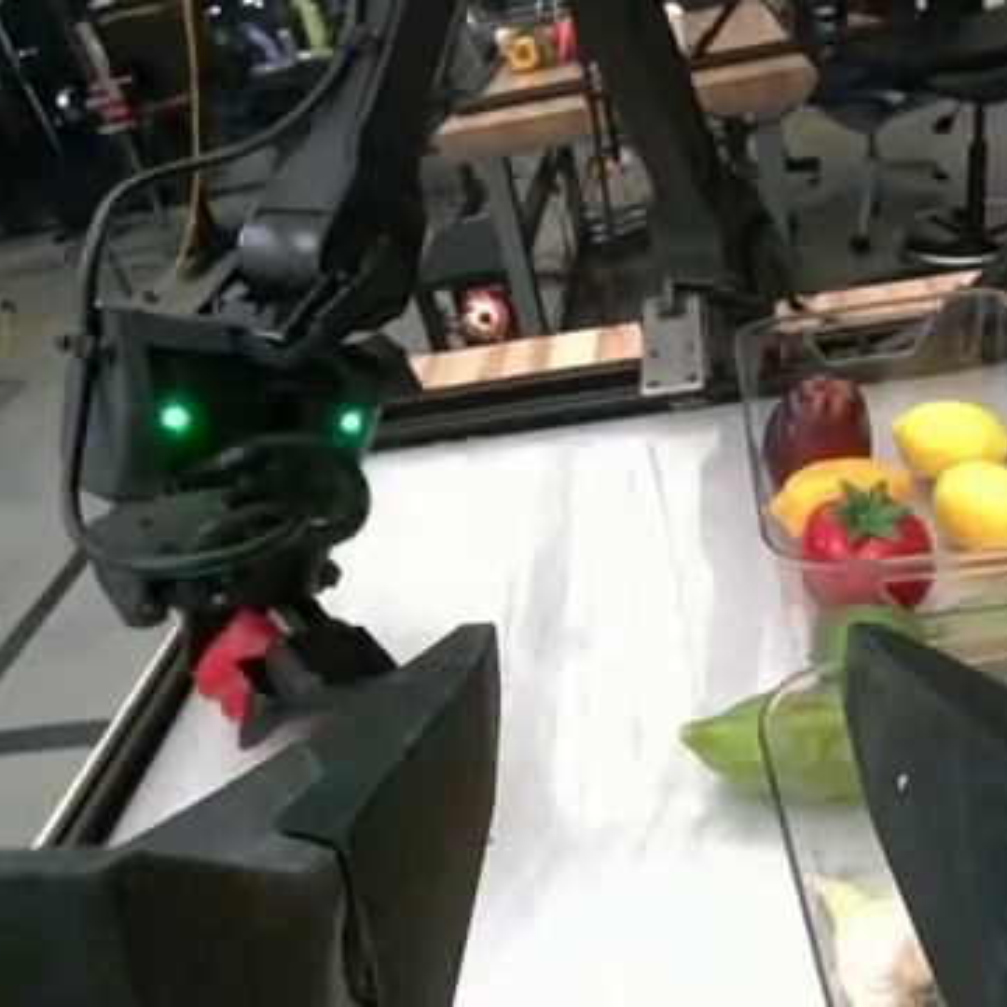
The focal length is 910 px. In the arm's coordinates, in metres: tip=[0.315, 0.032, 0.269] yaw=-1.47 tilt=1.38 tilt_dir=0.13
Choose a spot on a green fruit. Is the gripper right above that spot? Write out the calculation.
Green fruit: at (1000, 633)
Going straight down, the gripper lands: below the image
Offset right in the image ≈ 0.141 m
Offset up in the image ≈ 0.240 m
Image right, in the arm's axes = (cos(yaw), sin(yaw)) = (cos(-1.47), sin(-1.47)) = (0.101, -0.995)
Image up, in the arm's axes = (-sin(yaw), cos(yaw)) = (0.995, 0.101)
Move = offset right * image right + offset up * image up = 0.141 * (0.101, -0.995) + 0.240 * (0.995, 0.101) = (0.253, -0.116) m
New position = tip + move = (0.315, 0.032) + (0.253, -0.116) = (0.568, -0.084) m
Length of the move = sqrt(0.253^2 + (-0.116)^2) = 0.278 m
Lined up (within 0.02 m)? 0.278 >= 0.02, so no
